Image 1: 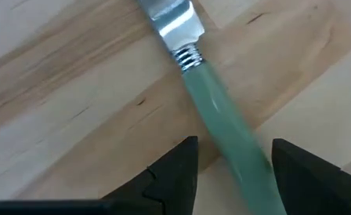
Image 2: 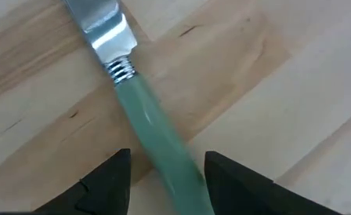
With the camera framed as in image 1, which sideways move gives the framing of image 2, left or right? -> right
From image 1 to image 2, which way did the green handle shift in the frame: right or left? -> left
